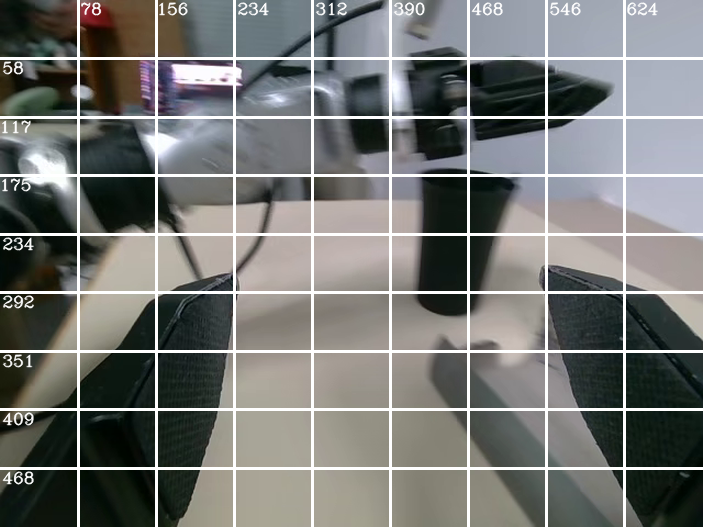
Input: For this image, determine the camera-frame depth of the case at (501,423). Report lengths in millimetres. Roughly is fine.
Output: roughly 235 mm
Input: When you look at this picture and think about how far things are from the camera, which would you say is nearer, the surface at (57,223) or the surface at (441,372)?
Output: the surface at (57,223)
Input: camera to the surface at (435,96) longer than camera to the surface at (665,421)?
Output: yes
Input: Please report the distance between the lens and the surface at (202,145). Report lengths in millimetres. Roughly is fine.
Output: roughly 228 mm
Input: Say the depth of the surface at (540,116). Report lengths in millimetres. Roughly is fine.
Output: roughly 241 mm
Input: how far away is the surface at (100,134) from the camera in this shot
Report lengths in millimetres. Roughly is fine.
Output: roughly 231 mm
